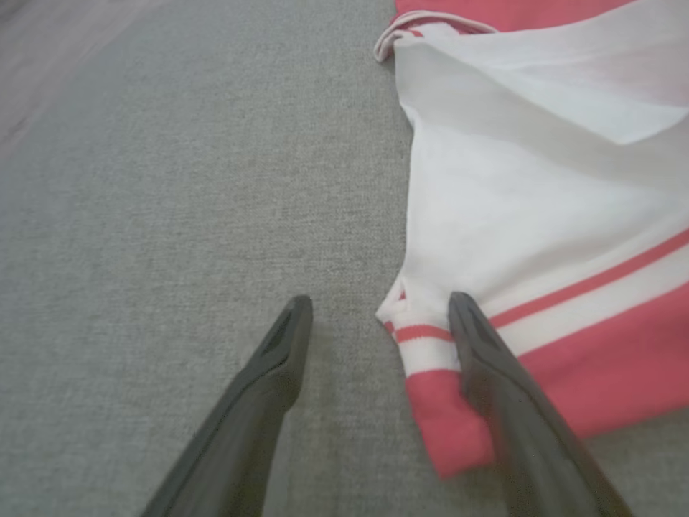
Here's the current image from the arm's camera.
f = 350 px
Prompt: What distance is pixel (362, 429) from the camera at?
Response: The depth is 90 mm.

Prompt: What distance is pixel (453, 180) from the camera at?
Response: The depth is 121 mm.

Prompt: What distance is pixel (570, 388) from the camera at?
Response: The depth is 81 mm.

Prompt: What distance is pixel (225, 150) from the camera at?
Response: The depth is 157 mm.

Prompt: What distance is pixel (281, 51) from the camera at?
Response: The depth is 197 mm.

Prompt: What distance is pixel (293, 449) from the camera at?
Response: The depth is 92 mm.

